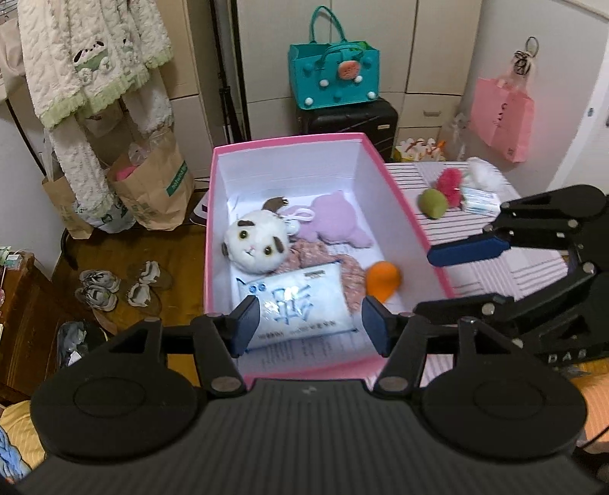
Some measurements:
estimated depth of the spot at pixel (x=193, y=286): 108.7 centimetres
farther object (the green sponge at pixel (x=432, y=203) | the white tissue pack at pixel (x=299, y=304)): the green sponge
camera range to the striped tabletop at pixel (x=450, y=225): 40.8 centimetres
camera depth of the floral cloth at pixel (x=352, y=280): 32.3 centimetres
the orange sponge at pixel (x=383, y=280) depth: 31.3 centimetres
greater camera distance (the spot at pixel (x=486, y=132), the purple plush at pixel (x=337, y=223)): the spot at pixel (x=486, y=132)
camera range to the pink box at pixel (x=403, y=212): 28.9 centimetres
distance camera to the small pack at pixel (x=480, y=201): 41.3 centimetres
